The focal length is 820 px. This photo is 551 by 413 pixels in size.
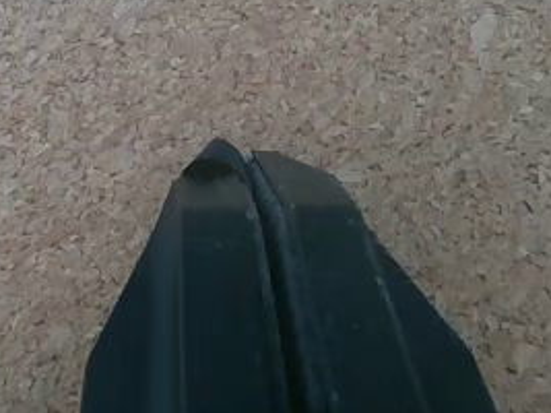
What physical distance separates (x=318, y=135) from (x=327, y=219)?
3.2 cm

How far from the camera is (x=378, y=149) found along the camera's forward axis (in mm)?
113

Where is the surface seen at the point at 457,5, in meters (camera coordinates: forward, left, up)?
(0.127, -0.028, 0.032)

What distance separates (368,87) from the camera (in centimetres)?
11.9

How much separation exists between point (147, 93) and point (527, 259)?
57 mm

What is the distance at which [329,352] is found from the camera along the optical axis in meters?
0.068

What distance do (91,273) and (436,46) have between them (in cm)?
6.1

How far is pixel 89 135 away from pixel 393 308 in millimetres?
57

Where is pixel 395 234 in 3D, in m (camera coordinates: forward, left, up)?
(0.106, -0.015, -0.003)

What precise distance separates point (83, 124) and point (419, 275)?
0.051m

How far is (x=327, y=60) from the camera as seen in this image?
0.121 m

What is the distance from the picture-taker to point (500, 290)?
102mm

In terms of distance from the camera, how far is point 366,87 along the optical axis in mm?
119

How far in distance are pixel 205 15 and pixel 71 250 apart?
4.5cm

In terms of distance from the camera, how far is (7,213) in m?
0.108

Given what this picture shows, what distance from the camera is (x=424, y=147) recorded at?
4.45 inches

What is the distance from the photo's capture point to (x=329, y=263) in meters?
0.078

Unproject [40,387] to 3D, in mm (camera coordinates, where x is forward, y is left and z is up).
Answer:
(96, 28, -21)
